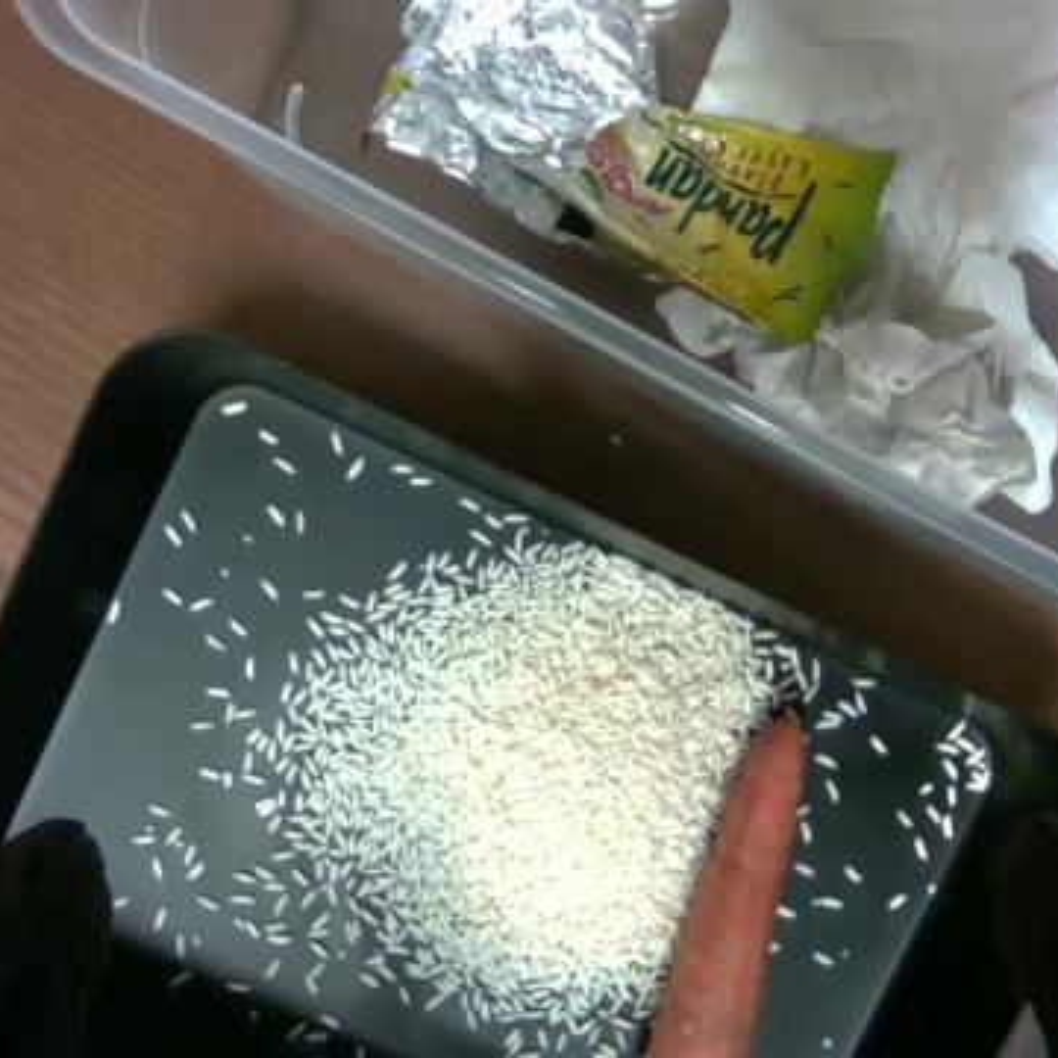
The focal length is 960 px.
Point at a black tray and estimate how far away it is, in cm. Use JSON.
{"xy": [933, 1000], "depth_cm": 26.8}
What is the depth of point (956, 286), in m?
0.23
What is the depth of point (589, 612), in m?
0.26
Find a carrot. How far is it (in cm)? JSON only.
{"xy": [718, 974], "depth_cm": 24.9}
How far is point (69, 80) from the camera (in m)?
0.26
